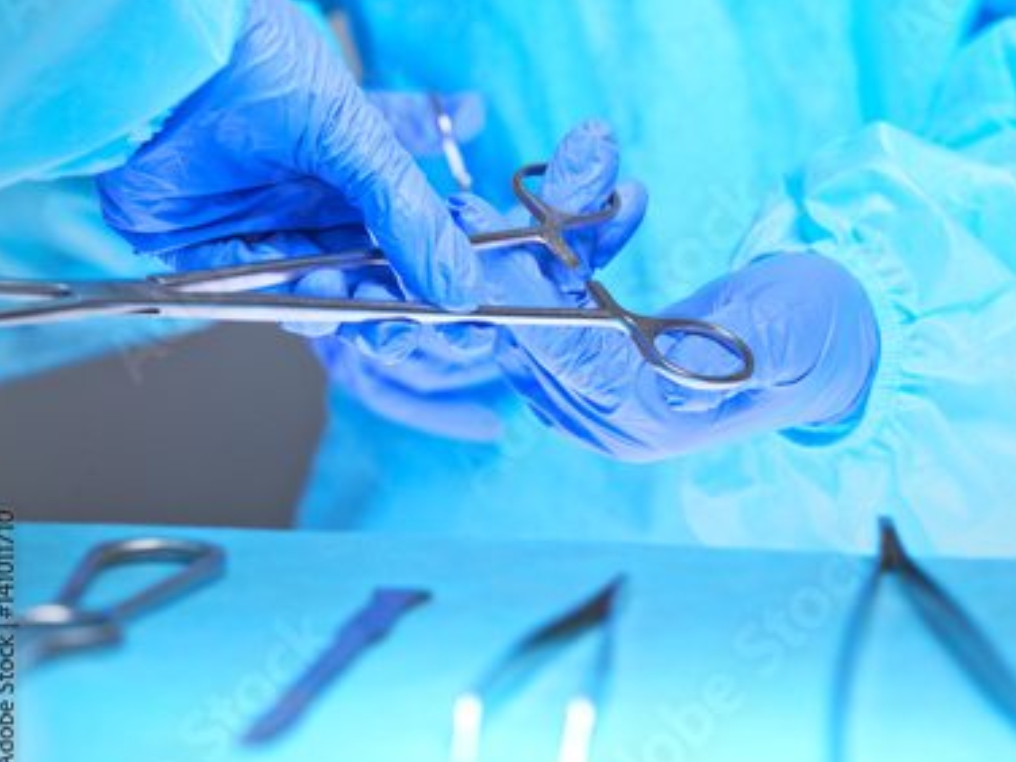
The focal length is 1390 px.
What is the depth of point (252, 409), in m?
0.661
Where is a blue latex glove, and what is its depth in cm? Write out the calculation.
Position in the image: (647, 403)
Edge pixels: (490, 295), (868, 382)
Size in the image = √((868 − 490)² + (382 − 295)²) = 388 px
True size ≈ 15.0 cm
Distance = focal length × true size ÷ size in the image = 1390 × 15.0 ÷ 388 = 53.7 cm
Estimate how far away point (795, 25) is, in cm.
65.9
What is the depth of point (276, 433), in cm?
67.4
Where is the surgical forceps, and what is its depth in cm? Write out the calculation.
Position in the image: (112, 617)
Edge pixels: (22, 649), (217, 547)
Size in the image = √((217 − 22)² + (649 − 547)²) = 220 px
True size ≈ 6.5 cm
Distance = focal length × true size ÷ size in the image = 1390 × 6.5 ÷ 220 = 41.1 cm
